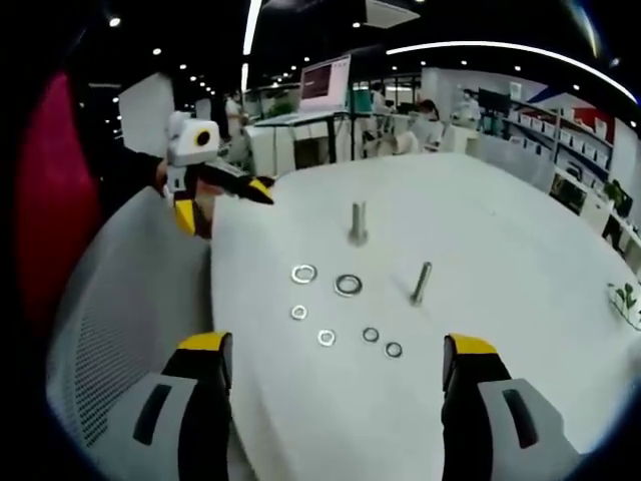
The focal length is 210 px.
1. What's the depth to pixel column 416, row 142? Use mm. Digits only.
1785
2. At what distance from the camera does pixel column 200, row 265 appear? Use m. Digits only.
0.303
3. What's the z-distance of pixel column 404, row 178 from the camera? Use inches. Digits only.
21.8
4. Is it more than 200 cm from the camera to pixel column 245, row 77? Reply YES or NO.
YES
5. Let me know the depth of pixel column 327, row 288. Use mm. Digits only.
263
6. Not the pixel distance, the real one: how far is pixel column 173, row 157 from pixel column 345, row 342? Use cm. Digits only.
30.6
